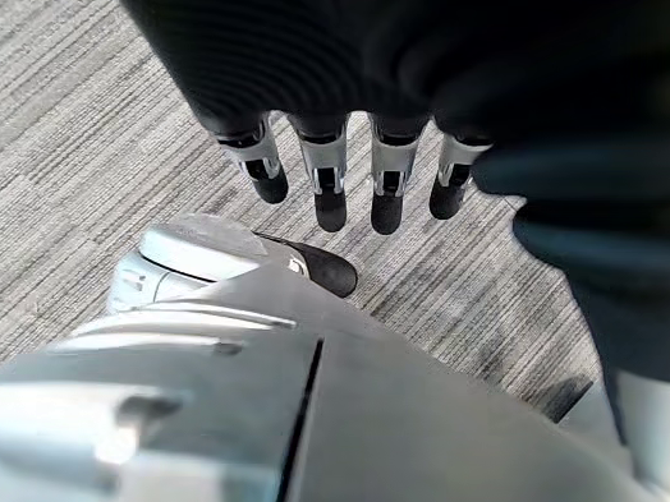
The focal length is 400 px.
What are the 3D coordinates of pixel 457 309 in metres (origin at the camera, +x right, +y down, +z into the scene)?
(0.161, 0.077, 0.508)

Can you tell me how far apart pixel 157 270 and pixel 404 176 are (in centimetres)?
14.6

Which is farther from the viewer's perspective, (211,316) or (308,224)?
(308,224)

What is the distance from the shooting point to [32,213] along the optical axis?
538 mm

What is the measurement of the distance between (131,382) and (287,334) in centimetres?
5.6

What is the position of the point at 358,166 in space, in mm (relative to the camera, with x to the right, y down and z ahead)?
(31, -110, 524)

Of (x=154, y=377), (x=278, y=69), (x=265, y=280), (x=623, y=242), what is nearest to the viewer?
(x=623, y=242)

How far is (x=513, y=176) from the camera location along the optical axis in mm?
67

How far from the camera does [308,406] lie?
3.85 inches

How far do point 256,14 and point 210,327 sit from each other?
103mm

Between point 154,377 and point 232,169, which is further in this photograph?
point 232,169

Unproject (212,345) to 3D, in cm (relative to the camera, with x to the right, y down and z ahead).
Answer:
(-3.9, 3.0, 13.0)

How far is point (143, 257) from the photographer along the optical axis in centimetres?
23.7

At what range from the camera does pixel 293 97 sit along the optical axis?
97 millimetres

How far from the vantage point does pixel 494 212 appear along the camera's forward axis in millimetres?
522

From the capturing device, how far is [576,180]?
0.191 feet

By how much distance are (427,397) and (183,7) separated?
9.5 centimetres

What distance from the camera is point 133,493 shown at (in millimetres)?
102

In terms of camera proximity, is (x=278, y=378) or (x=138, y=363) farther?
(x=138, y=363)

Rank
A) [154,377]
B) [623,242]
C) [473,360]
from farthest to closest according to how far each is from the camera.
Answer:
[473,360] > [154,377] > [623,242]

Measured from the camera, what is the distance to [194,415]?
13.2 centimetres

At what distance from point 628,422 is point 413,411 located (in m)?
0.048

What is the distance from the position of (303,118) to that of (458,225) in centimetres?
42.2
